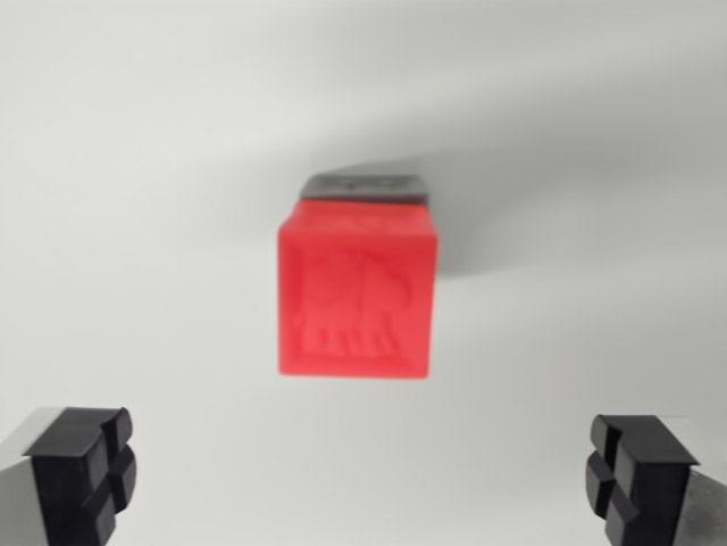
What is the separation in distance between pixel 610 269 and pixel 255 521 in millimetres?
252

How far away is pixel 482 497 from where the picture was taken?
0.34 metres

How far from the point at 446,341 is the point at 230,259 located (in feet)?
0.41

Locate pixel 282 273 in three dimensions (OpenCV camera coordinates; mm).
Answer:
(-31, 0, 194)

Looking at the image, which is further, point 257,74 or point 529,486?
point 529,486

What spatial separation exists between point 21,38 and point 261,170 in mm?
126

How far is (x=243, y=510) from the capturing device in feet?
1.14

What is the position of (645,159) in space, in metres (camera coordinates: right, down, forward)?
(0.135, -0.057, 0.287)

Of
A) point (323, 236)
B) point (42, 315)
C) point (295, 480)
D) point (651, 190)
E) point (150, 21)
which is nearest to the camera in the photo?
point (323, 236)

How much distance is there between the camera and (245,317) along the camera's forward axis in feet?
1.02

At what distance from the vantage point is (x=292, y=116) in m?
0.28

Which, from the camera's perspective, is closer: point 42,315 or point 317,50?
point 317,50

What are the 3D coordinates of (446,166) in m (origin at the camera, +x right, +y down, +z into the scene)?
(0.037, -0.054, 0.288)

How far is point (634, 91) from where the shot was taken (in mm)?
278

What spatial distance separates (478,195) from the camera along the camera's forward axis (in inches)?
11.50

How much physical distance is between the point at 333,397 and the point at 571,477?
14.8 cm

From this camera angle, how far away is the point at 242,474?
0.34 m

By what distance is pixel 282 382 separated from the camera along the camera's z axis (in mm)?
323

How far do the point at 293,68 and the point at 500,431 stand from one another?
226mm

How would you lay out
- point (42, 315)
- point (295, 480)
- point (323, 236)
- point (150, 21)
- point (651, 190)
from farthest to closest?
point (295, 480), point (42, 315), point (651, 190), point (150, 21), point (323, 236)

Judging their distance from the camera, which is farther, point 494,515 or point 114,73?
point 494,515

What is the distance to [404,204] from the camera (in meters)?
0.24

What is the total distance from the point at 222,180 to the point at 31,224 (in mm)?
102
